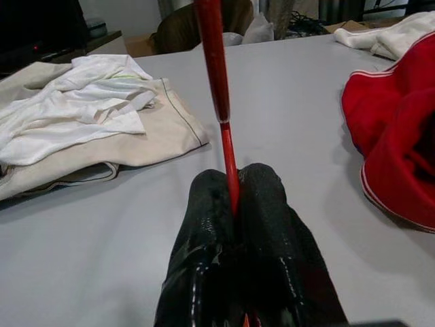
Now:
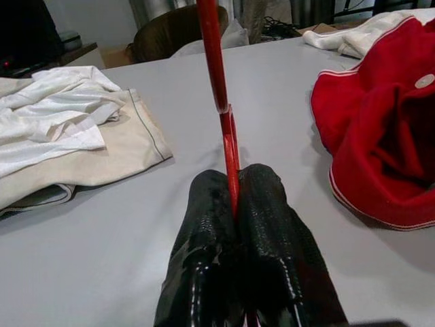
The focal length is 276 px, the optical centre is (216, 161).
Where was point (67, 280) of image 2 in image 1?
[120, 249]
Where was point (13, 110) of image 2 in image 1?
[62, 92]
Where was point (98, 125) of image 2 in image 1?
[137, 111]
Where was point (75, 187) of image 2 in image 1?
[119, 166]
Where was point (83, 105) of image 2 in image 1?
[125, 93]
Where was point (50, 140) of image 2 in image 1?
[96, 122]
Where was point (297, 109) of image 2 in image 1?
[327, 107]
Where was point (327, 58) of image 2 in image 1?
[358, 58]
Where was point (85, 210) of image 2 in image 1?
[131, 189]
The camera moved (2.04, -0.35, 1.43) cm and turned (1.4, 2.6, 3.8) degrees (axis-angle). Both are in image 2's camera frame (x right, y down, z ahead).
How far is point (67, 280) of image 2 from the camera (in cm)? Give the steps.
Same point in image 1: (120, 249)
Lens distortion: small
Without the rotation = (120, 249) rotated by (-1.4, -2.6, -3.8) degrees = (111, 265)
Shift in x = 111 − 67 = 44 px
Pixels from centre = 111 − 216 = -105 px
Depth = (focal length × move right − pixels from centre × move ahead) / shift = (276 × 2.04 − (-105) × 1.43) / 44 = (563.04 − (-150.15)) / 44 = 713.19 / 44 = 16.2 cm
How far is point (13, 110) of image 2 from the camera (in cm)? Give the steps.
Same point in image 1: (62, 92)
Lens distortion: small
Without the rotation = (62, 92) rotated by (-1.4, -2.6, -3.8) degrees = (42, 108)
Shift in x = 42 − 13 = 29 px
Pixels from centre = 42 − 216 = -174 px
Depth = (focal length × move right − pixels from centre × move ahead) / shift = (276 × 2.04 − (-174) × 1.43) / 29 = (563.04 − (-248.82)) / 29 = 811.86 / 29 = 28.0 cm
